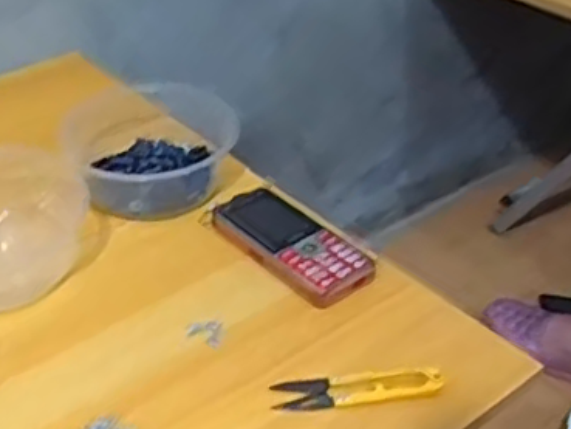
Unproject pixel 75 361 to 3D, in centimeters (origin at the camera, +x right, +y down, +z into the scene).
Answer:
(-13.8, 9.6, 56.1)

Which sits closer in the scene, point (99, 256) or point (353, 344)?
point (353, 344)

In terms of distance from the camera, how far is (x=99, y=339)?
581 millimetres

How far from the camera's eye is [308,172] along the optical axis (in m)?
1.335

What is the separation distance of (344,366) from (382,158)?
895 mm

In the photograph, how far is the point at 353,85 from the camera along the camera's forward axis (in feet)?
4.217

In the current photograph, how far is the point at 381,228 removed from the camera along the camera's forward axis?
146.8cm

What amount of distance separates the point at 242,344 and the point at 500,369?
6.57 inches

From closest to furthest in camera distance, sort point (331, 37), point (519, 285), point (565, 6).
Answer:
1. point (565, 6)
2. point (331, 37)
3. point (519, 285)

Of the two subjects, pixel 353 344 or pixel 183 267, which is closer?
pixel 353 344

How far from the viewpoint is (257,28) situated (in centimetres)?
111.4

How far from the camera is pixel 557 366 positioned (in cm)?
121.5

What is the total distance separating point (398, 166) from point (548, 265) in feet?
1.017

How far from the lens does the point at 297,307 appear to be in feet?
1.983

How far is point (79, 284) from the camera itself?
62.0cm

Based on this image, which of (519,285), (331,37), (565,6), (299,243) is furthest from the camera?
(519,285)

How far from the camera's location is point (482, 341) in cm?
58.0

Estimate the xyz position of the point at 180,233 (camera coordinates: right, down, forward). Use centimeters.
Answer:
(-8.2, 1.4, 67.1)

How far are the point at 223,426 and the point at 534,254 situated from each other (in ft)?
3.565

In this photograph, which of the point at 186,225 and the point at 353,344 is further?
the point at 186,225

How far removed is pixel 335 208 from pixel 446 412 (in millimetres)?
884

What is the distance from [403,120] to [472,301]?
0.332 metres

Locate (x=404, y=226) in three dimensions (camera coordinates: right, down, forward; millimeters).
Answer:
(203, 21, 1486)
